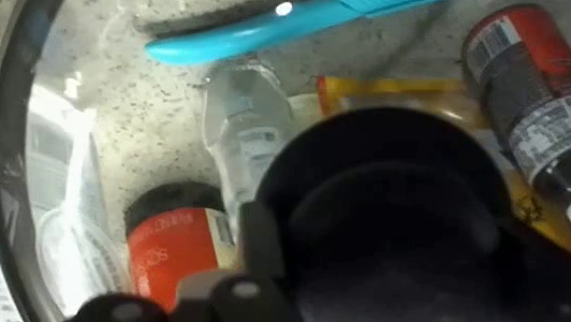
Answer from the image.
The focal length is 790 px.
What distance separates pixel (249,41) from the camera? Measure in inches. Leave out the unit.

14.8

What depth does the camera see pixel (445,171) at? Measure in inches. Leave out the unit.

6.3

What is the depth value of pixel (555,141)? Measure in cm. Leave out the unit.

38.3

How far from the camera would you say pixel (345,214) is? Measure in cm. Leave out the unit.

15.3

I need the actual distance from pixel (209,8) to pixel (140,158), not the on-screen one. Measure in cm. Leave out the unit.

11.7

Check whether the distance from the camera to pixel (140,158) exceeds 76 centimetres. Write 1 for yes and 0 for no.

0

